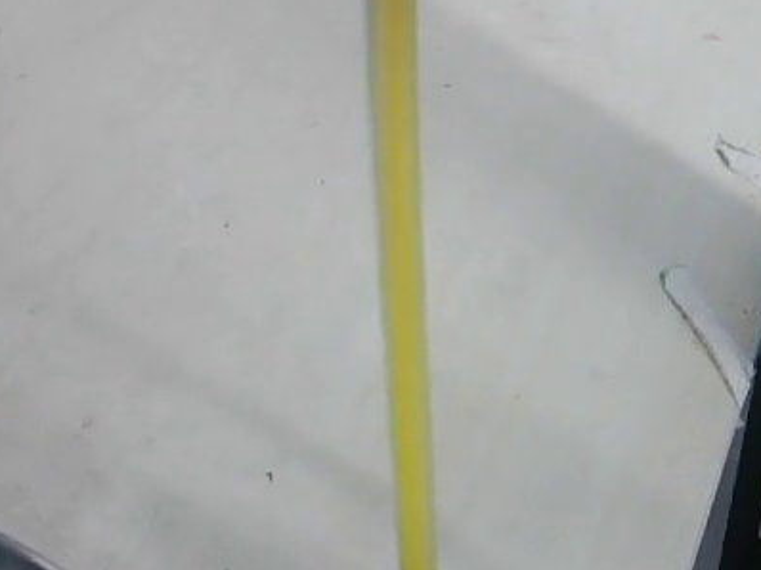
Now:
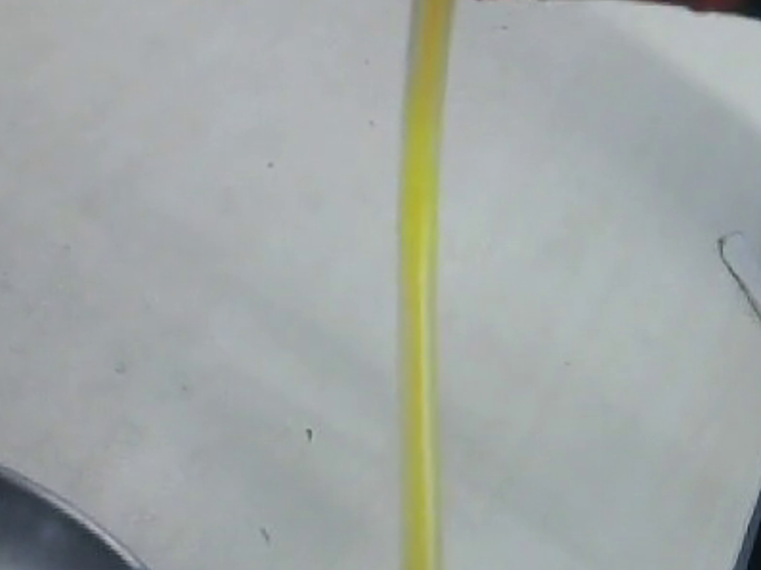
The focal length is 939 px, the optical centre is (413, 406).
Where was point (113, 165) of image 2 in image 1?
[75, 233]
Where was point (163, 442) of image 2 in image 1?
[129, 493]
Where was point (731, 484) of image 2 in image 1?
[682, 506]
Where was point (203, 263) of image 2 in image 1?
[163, 320]
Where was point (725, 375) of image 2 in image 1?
[673, 402]
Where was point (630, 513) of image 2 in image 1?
[585, 539]
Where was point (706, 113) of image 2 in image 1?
[644, 155]
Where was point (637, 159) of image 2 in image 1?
[579, 201]
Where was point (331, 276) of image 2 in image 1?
[287, 327]
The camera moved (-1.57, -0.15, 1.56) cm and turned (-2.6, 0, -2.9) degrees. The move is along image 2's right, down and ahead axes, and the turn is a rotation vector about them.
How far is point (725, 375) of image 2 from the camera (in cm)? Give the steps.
Same point in image 1: (673, 402)
Lens distortion: small
With the camera's turn undone = (673, 402) rotated by (2.6, 0, 2.9) degrees = (674, 373)
Shift in x = 674 - 725 = -51 px
Pixels from centre = 674 - 413 = 261 px
Depth = (focal length * move right - pixels from centre * move ahead) / shift = (939 * (-1.57) - 261 * 1.56) / (-51) = (-1474.23 - 407.16) / (-51) = -1881.39 / (-51) = 36.9 cm
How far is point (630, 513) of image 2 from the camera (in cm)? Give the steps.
Same point in image 1: (585, 539)
Lens distortion: small
With the camera's turn undone = (585, 539) rotated by (2.6, 0, 2.9) degrees = (578, 504)
Shift in x = 578 - 630 = -52 px
Pixels from centre = 578 - 413 = 165 px
Depth = (focal length * move right - pixels from centre * move ahead) / shift = (939 * (-1.57) - 165 * 1.56) / (-52) = (-1474.23 - 257.4) / (-52) = -1731.63 / (-52) = 33.3 cm
